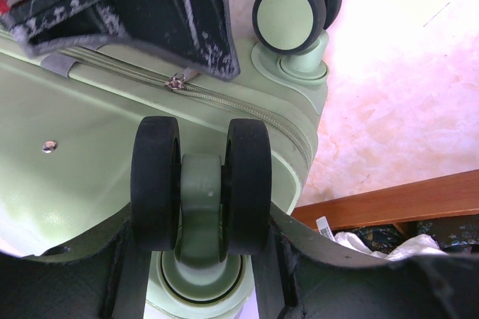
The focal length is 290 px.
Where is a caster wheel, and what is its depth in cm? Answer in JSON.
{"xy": [287, 20], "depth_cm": 21.3}
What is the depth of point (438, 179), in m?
0.30
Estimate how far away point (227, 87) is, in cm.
20.7
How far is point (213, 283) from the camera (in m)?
0.12
